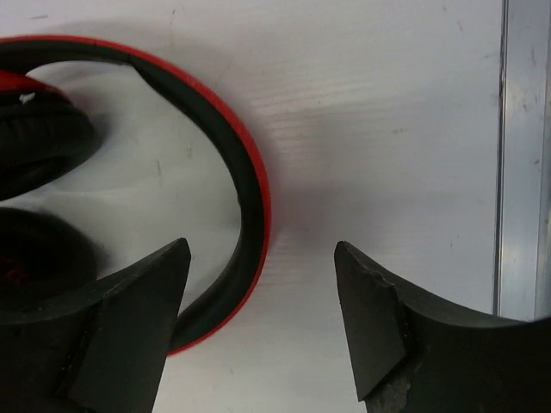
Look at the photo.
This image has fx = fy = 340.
Q1. What depth does the camera see the edge strip near (516, 172) at? Tell me briefly.
A1. The depth of the edge strip near (516, 172) is 0.179 meters.

Q2. Camera distance of the headband near (245, 184)? Tell me briefly.
A2. The distance from the camera to the headband near (245, 184) is 0.161 meters.

Q3. Where along the depth axis is point (443, 200), counting from the camera? Tell me briefly.
A3. The estimated depth of point (443, 200) from the camera is 0.182 meters.

Q4. Please determine whether point (403, 154) is closer to the camera than point (341, 259).
A4. nope

Q5. please estimate depth for point (479, 81)
Tell me briefly.
A5. The range from the camera to point (479, 81) is 0.167 meters.

Q6. From the camera, how far is point (341, 113)? Tell me briefly.
A6. Along the camera's viewing axis, point (341, 113) is 0.180 meters out.

Q7. Please estimate how far the edge strip near (516, 172) lies from the headband near (245, 184). Tell me briefly.
A7. The edge strip near (516, 172) and the headband near (245, 184) sit about 0.145 meters from each other.

Q8. Please report the distance between the lens and point (73, 277). Tell me briefly.
A8. The distance between the lens and point (73, 277) is 0.203 meters.

